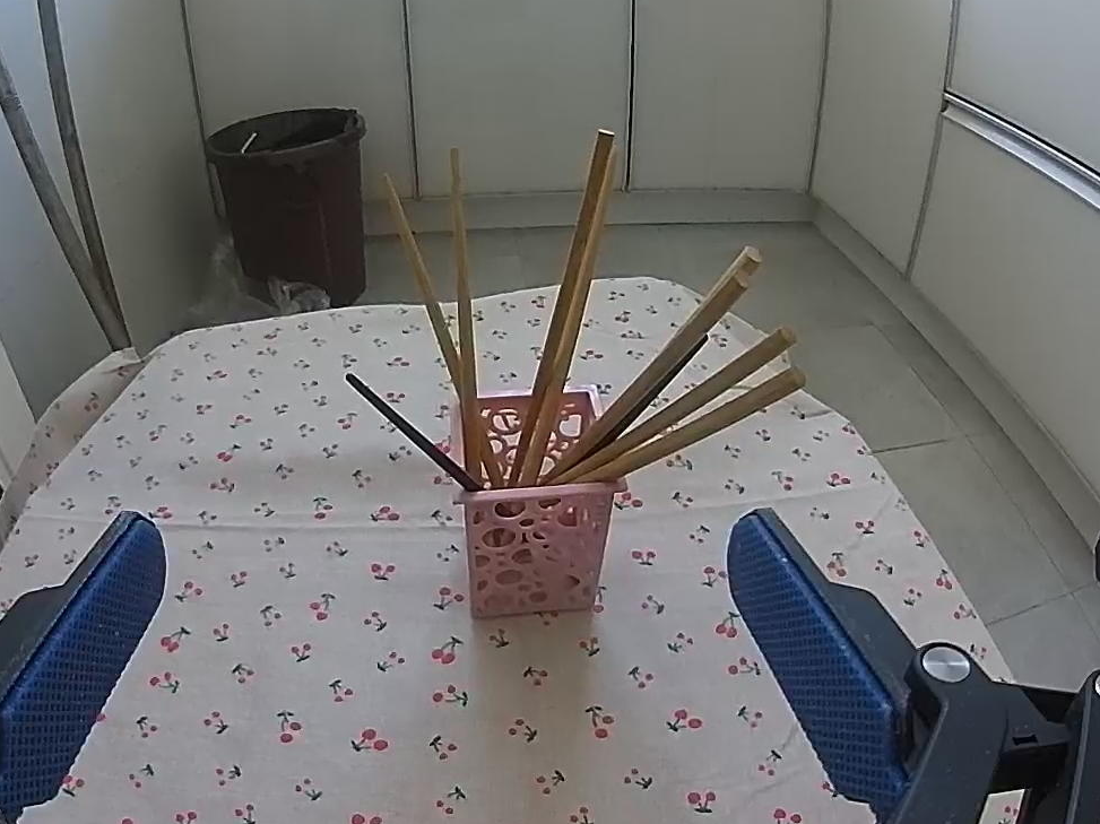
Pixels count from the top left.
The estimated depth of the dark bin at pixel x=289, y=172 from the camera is 0.983 m.
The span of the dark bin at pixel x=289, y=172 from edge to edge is 0.215 m.
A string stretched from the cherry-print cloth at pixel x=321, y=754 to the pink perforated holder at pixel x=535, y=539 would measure 0.149 m.
